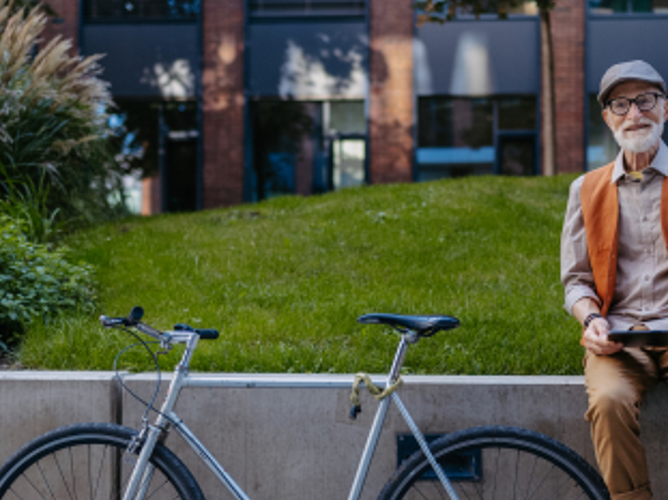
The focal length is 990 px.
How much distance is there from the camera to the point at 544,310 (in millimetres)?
5238

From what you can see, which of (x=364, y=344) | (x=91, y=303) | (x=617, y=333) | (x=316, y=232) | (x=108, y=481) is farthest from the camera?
(x=316, y=232)

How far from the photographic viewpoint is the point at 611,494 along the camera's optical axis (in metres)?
3.35

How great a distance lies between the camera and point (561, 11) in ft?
61.5

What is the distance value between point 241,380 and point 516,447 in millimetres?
1121

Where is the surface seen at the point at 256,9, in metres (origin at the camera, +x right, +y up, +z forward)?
(-1.50, 4.77, 20.07)

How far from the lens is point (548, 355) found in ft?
14.5

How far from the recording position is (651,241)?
3588 millimetres

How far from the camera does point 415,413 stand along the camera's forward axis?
379cm

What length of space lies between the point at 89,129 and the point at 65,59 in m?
0.77

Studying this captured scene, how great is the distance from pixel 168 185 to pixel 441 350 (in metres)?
16.3

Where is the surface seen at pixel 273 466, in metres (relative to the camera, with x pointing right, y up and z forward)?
(-0.23, -0.85, 3.90)

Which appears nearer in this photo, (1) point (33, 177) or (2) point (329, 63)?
(1) point (33, 177)

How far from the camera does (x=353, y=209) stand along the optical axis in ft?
29.0

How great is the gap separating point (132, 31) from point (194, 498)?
1787 centimetres

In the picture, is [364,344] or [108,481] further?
[364,344]

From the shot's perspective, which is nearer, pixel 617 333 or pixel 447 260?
pixel 617 333

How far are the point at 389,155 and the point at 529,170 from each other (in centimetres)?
277

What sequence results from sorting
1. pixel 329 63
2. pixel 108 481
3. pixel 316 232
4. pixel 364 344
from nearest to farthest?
pixel 108 481
pixel 364 344
pixel 316 232
pixel 329 63

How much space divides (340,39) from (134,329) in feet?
54.4

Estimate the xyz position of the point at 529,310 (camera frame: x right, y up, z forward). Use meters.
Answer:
(1.06, -0.32, 5.25)

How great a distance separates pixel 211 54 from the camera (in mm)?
20121

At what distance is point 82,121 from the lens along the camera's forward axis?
8404mm
